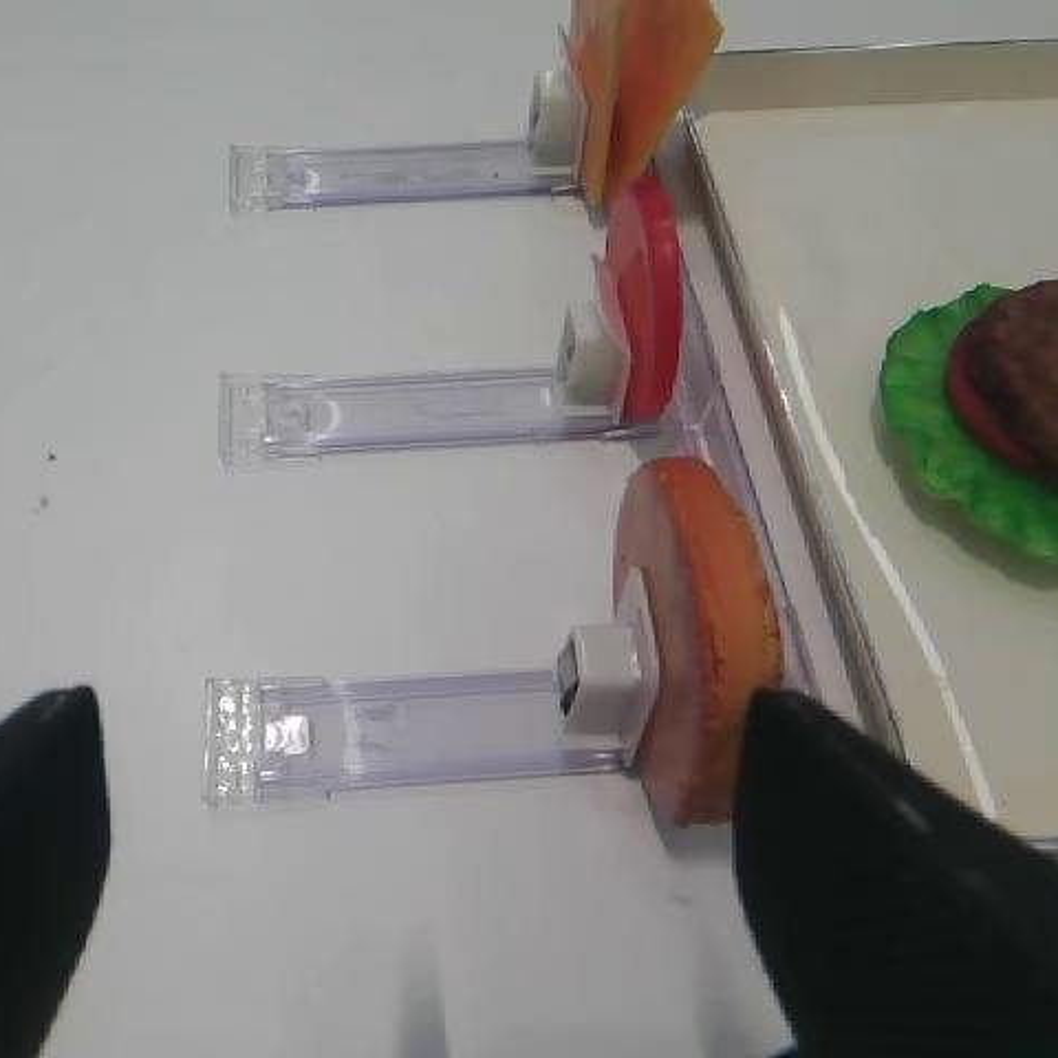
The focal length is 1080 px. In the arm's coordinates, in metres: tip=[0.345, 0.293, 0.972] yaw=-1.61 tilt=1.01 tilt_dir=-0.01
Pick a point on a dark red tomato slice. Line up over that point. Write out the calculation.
Dark red tomato slice: at (979, 424)
Spot straight below the gripper: (449, 1041)
Error right in the image ≈ 0.181 m
Error up in the image ≈ 0.176 m
Image right, in the arm's axes = (cos(yaw), sin(yaw)) = (cos(-1.61), sin(-1.61)) = (-0.039, -0.999)
Image up, in the arm's axes = (-sin(yaw), cos(yaw)) = (0.999, -0.039)
Move = error right × image right + error up × image up = 0.181 × (-0.039, -0.999) + 0.176 × (0.999, -0.039) = (0.169, -0.188) m
Target = tip + move = (0.345, 0.293) + (0.169, -0.188) = (0.514, 0.105) m
Length of the move = √(0.169² + (-0.188)²) = 0.253 m
Lined up already (within 0.02 m)? 0.253 ≥ 0.02, so no
